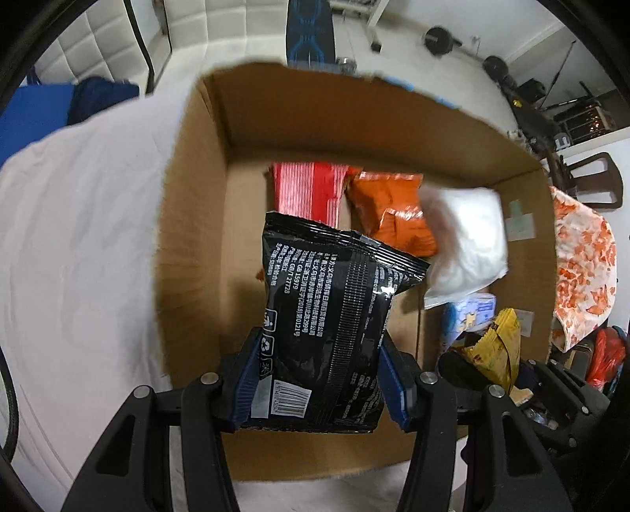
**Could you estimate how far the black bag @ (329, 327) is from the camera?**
10.4 centimeters.

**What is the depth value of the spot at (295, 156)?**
21.2 centimeters.

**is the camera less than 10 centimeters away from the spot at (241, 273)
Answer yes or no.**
No.

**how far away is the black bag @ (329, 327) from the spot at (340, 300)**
1.3 centimeters.

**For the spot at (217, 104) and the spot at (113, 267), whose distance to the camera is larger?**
The spot at (113, 267).

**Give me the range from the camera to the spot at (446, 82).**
117.1 centimeters.

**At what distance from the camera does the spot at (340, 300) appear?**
10.4 centimeters.

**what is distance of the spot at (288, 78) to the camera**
11.4 centimeters.

